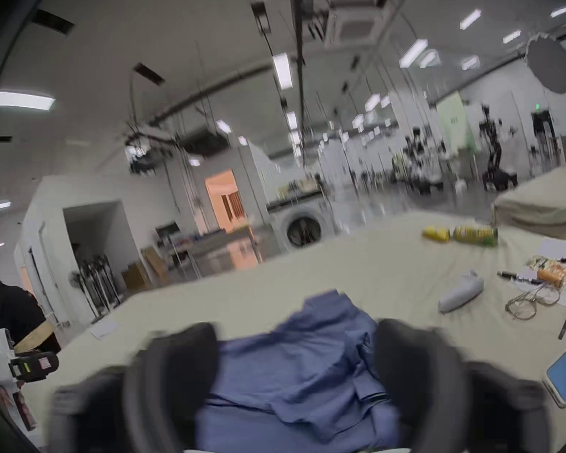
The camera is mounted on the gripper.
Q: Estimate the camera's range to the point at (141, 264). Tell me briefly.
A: Its depth is about 4.64 m.
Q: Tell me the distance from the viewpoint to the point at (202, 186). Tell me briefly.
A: About 7.09 m from the camera.
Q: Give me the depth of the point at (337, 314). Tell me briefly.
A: I'd say 0.40 m.
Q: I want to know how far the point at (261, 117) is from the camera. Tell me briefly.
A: Around 7.86 m.
